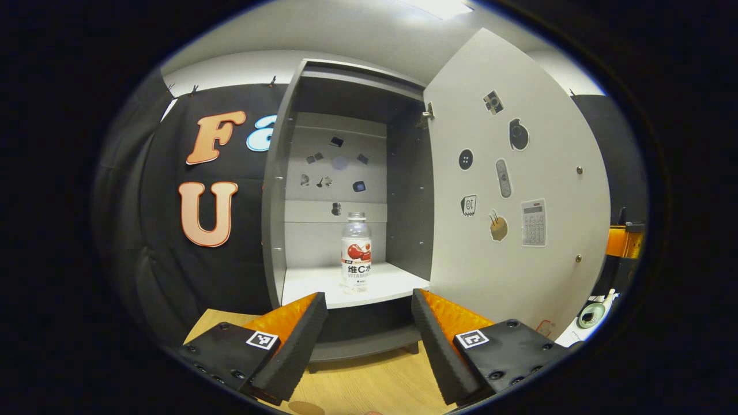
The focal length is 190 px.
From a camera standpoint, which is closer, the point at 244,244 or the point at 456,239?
the point at 456,239

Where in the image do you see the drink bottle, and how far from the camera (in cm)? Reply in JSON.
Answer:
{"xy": [356, 252], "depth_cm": 36.0}

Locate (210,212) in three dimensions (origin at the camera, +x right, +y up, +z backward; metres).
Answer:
(-0.638, -0.015, -0.552)

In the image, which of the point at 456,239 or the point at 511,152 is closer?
the point at 511,152

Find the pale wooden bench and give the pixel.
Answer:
(369, 386)

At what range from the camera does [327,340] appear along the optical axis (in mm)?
376

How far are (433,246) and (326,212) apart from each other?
1.175 feet

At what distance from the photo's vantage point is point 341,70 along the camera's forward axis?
1.153 ft

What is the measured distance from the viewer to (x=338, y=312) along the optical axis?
0.545 m

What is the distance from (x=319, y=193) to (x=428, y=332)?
57.1cm

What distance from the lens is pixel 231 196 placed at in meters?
0.590

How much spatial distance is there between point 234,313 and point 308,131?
3.128 feet

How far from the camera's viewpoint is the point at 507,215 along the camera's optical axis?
23.7 cm

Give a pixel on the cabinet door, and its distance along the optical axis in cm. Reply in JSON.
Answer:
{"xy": [519, 190], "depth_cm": 21.6}

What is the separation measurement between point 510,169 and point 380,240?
20.28 inches

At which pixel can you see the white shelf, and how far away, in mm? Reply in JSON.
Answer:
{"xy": [311, 282], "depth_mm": 414}

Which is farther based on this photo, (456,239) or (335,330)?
(335,330)

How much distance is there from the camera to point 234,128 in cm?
61.4

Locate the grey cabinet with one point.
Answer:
(277,190)

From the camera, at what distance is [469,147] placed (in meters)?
0.309

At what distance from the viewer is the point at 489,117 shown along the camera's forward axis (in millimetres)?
248

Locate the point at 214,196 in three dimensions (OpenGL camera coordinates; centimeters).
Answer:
(-62.2, 6.2, -56.2)
